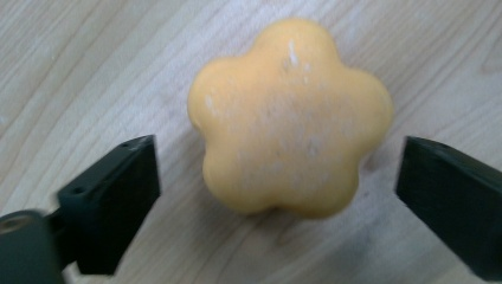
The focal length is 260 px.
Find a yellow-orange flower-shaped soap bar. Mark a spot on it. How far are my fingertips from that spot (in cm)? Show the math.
Where the fingertips would meet: pixel (273, 159), depth ≈ 11.4 cm
Yellow-orange flower-shaped soap bar: pixel (290, 111), depth ≈ 7.9 cm
Ahead = object depth − fingertip depth = 7.9 − 11.4 = -3.5 cm
Right of the fingertips ≈ 0.3 cm
Down from the fingertips ≈ -1.7 cm
Straight-line distance = √(ahead² + right² + down²) = √((-3.5)² + 0.3² + (-1.7)²) = 3.9 cm
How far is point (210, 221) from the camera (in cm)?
11.5
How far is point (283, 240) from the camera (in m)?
0.114
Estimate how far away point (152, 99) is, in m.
0.108
